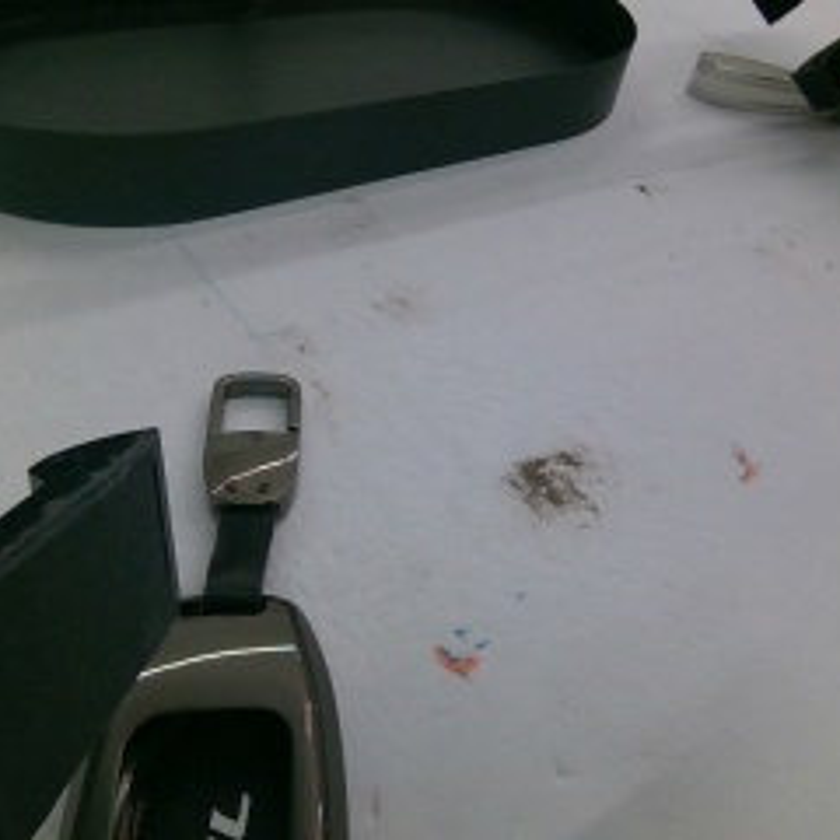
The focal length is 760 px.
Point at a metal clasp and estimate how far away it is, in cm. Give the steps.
Pixel: (250, 463)
Endpoints: (208, 439), (296, 444)
Span in the image = sqrt((296 - 208)^2 + (444 - 439)^2) = 88 px
True span ≈ 2.0 cm
Depth = focal length * true span / span in the image = 760 * 2.0 / 88 = 17.3 cm
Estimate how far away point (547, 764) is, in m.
0.14
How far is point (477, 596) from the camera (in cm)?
16.6
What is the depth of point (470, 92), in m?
0.27
